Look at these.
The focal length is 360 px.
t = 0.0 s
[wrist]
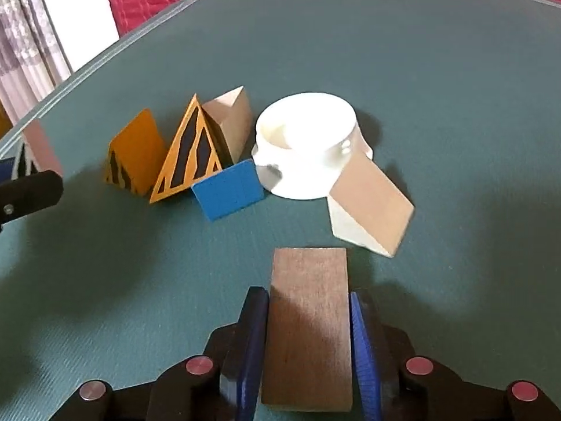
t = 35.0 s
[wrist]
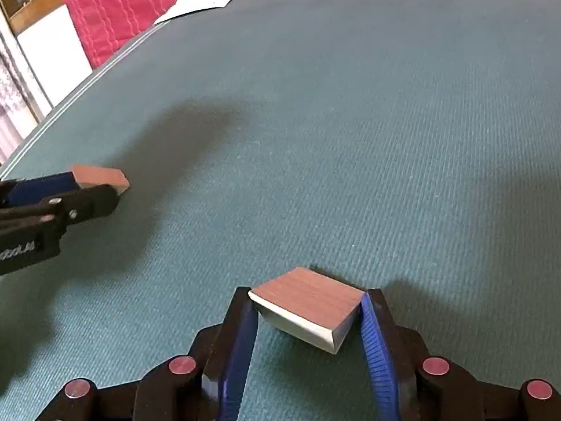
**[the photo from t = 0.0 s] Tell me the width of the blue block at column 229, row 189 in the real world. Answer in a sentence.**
My estimate is 3.0 cm.

